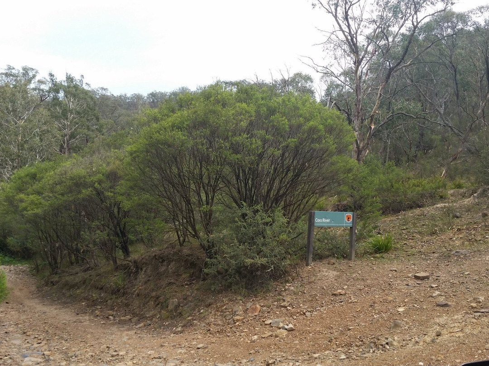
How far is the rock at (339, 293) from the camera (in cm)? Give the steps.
Endpoints: (331, 293), (346, 291)
Physical size ≈ 28.6 cm
Size in the image = √((346 - 331)² + (293 - 291)²) = 15 px
Focal length ≈ 400 px
Distance = focal length × physical size / size in the image = 400 × 28.6 / 15 = 762.7 cm
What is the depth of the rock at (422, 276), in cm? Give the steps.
Endpoints: (413, 276), (430, 276)
Physical size ≈ 31.4 cm
Size in the image = 430 - 413 = 17 px
Distance = focal length × physical size / size in the image = 400 × 31.4 / 17 = 738.8 cm
